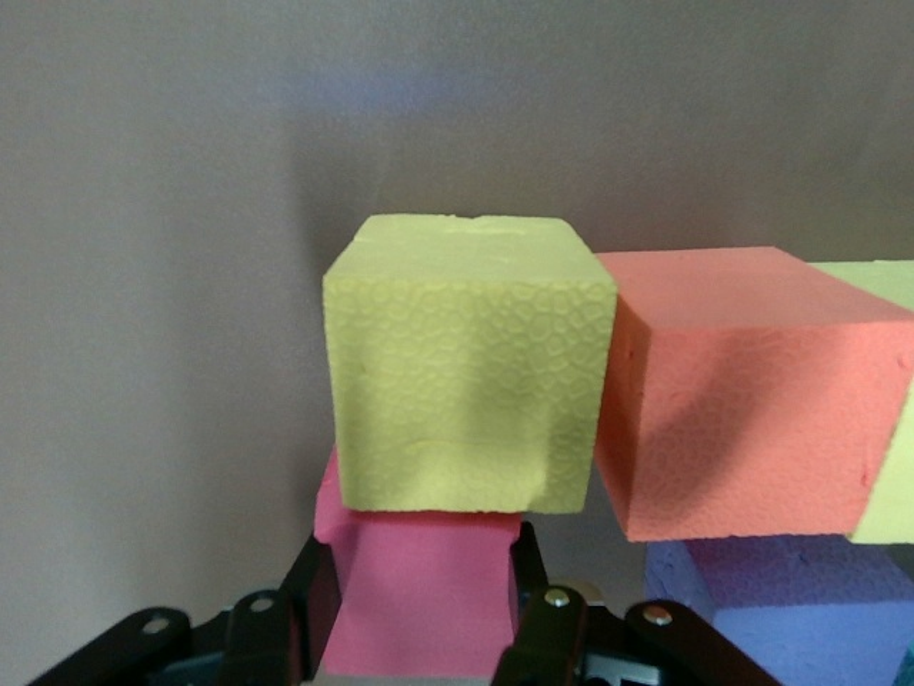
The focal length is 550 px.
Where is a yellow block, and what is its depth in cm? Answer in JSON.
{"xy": [464, 378], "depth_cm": 11.6}
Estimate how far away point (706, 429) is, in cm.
12.3
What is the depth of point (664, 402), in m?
0.12
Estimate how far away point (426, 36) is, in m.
0.14
